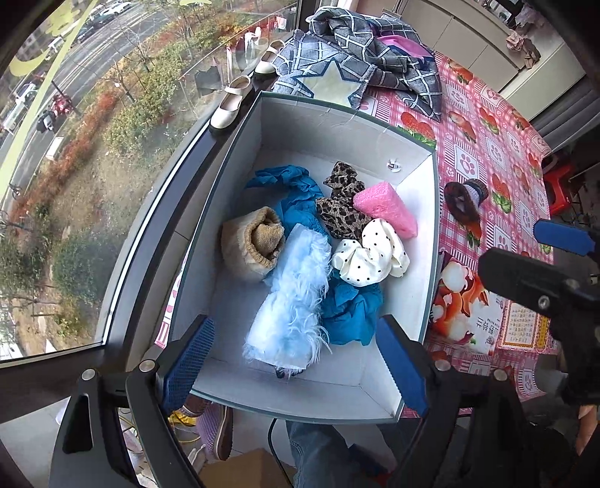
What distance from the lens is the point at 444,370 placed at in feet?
0.202

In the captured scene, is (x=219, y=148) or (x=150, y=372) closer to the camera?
(x=150, y=372)

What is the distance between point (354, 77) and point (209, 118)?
59.4 centimetres

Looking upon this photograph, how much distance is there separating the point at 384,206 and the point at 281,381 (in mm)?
204

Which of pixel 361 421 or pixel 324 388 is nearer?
pixel 361 421

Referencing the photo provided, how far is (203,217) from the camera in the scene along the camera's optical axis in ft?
0.540

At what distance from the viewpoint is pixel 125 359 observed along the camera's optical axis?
557mm

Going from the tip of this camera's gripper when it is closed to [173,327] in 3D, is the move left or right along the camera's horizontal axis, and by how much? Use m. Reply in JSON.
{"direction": "left", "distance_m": 0.090}

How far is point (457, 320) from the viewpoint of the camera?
8.13 inches

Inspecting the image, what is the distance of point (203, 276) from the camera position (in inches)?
7.89

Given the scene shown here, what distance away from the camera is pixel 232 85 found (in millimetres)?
610

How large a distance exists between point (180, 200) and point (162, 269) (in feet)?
0.769

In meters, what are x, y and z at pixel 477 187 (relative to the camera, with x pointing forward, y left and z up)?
(0.261, -0.284, 0.106)

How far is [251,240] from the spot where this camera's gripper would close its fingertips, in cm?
8.9

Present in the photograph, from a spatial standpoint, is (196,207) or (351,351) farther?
(196,207)

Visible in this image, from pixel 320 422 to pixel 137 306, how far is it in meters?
0.674

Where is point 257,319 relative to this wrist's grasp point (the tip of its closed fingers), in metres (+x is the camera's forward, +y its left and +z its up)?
(0.066, 0.032, -0.021)

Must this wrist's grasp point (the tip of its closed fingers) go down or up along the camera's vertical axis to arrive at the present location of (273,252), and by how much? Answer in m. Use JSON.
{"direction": "up", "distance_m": 0.038}

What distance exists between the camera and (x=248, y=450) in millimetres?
652

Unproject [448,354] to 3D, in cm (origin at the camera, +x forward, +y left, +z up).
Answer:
(26.6, -23.2, -14.7)

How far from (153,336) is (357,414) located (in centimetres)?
80.7

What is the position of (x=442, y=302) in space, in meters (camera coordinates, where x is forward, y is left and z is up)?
(0.208, -0.160, -0.050)

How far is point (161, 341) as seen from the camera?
23.2 centimetres

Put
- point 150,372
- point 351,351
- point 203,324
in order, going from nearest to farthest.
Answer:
point 150,372
point 203,324
point 351,351

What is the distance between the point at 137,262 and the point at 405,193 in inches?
28.20

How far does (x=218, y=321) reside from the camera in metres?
0.242

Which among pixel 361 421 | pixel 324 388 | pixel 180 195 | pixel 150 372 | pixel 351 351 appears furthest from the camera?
pixel 180 195
